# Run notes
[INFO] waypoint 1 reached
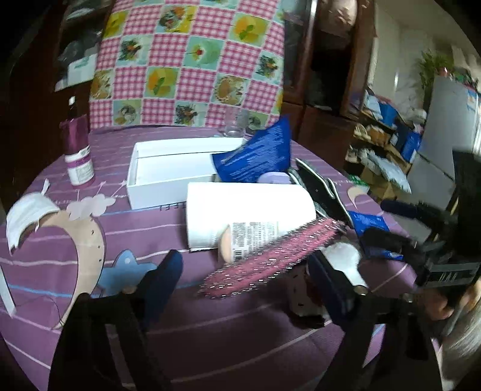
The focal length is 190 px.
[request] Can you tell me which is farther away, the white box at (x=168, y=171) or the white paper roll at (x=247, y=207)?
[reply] white box
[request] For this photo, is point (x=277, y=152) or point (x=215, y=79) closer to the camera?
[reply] point (x=277, y=152)
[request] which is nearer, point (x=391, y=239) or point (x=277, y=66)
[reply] point (x=391, y=239)
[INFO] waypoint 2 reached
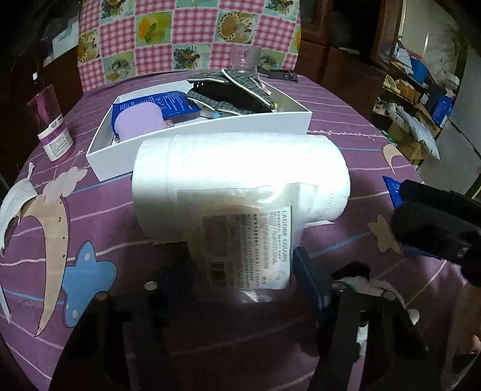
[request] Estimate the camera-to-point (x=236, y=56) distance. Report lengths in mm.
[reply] 376
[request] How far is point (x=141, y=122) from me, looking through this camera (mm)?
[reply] 173
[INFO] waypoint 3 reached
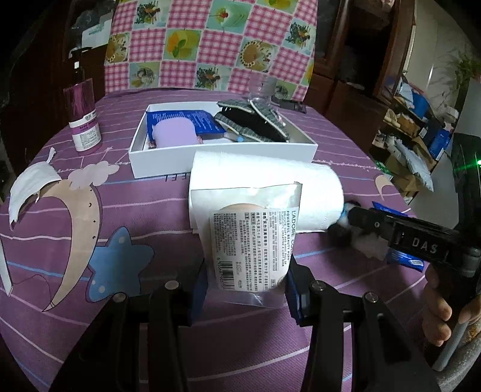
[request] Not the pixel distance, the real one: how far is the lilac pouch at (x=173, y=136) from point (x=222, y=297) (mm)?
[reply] 206
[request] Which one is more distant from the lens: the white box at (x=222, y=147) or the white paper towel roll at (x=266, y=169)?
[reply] white box
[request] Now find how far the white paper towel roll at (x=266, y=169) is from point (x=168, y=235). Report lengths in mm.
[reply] 109
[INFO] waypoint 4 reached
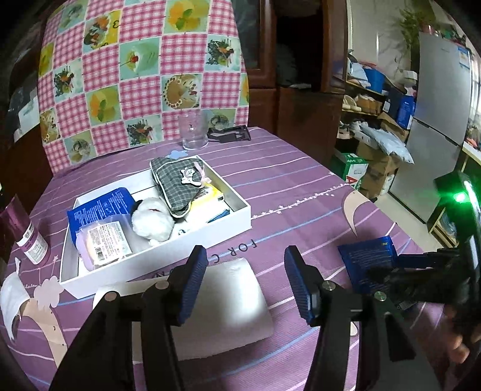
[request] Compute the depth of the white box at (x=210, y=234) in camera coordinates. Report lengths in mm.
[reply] 213
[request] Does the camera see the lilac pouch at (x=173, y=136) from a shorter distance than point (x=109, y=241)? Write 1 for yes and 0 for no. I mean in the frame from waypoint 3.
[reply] 0
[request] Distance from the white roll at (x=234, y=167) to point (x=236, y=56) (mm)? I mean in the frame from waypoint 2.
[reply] 453
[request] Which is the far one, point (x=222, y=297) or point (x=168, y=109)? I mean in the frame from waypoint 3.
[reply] point (x=168, y=109)
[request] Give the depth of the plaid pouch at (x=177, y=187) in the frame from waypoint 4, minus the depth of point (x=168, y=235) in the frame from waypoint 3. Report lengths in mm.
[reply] 72
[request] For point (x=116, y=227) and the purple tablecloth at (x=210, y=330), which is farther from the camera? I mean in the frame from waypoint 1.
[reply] point (x=116, y=227)
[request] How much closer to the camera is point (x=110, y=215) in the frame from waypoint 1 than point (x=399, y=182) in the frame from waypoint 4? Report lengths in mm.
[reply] 947
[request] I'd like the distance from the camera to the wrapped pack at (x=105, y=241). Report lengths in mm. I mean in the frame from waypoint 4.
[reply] 179
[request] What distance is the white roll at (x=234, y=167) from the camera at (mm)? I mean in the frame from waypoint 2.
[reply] 104
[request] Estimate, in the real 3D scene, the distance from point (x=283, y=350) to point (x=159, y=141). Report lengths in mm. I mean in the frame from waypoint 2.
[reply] 160
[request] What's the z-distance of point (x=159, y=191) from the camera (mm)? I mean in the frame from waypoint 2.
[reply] 96
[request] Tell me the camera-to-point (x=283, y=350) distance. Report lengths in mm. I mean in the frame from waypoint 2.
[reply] 89
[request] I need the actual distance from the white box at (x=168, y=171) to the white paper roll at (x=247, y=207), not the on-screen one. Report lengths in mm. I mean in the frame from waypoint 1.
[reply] 218
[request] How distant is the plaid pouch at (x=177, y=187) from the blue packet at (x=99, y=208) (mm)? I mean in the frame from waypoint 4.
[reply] 153
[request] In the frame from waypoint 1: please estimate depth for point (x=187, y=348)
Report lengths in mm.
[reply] 108
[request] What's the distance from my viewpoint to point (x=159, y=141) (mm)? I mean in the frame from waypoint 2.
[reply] 109
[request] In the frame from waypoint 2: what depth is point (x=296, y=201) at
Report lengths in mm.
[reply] 104
